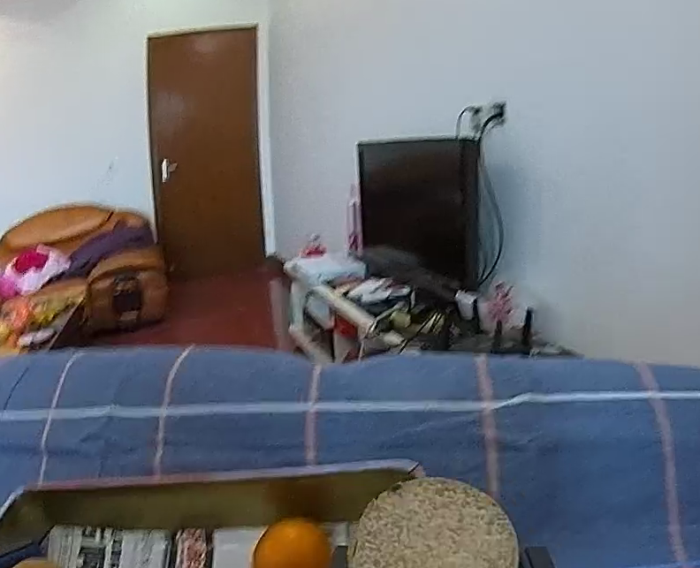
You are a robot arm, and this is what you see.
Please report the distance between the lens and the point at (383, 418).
26.3cm
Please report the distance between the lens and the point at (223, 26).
405.9cm
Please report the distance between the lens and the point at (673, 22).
91.4cm
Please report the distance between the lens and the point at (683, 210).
95.9cm
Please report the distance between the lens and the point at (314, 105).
317.4cm
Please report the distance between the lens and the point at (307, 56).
323.4cm
